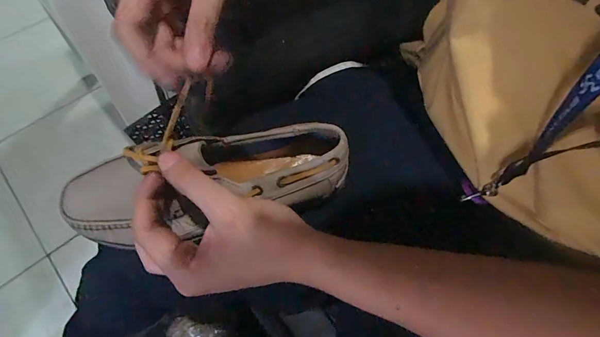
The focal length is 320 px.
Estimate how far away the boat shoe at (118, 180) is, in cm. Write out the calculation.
Opposite edges: (63, 218), (348, 143)
Real size parallel to the image plane ≈ 25.1 cm
Size in the image = √((348 - 63)² + (218 - 143)²) = 295 px
Depth = focal length × real size / size in the image = 320 × 25.1 / 295 = 27.2 cm
